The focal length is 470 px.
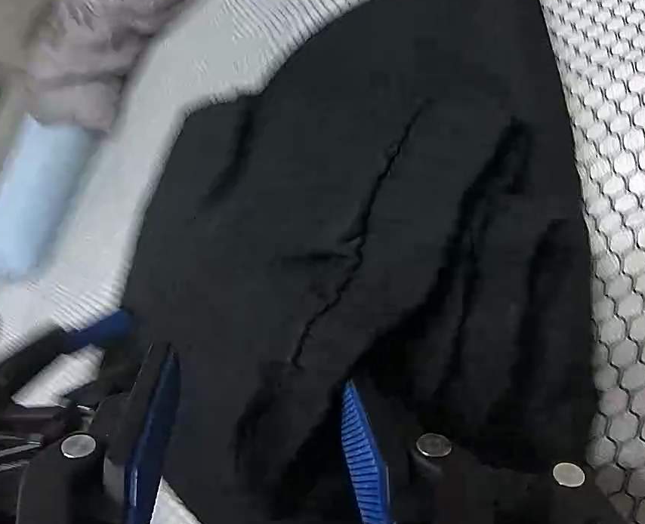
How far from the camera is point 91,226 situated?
691mm

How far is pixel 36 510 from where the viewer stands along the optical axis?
0.187 feet

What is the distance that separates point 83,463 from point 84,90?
1.01 m

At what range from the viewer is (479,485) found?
7.2cm

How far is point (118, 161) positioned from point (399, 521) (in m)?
0.77

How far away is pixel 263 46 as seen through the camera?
0.47 metres

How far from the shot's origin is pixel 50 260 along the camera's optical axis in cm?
82.0

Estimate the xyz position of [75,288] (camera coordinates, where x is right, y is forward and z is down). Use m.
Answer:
(-0.363, 0.627, 0.043)

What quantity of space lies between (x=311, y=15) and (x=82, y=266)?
0.49 metres

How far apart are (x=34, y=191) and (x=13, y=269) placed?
17.6 cm

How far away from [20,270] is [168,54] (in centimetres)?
54.5

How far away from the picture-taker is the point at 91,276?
0.60 m

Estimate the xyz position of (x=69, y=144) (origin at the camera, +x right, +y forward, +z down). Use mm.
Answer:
(-543, 887, -255)

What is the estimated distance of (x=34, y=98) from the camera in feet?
2.95

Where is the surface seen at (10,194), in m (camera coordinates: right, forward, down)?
(-0.688, 0.867, -0.147)

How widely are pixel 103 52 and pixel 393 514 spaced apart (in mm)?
1051

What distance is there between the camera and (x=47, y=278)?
0.78 meters

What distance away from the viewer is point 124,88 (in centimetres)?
91.2
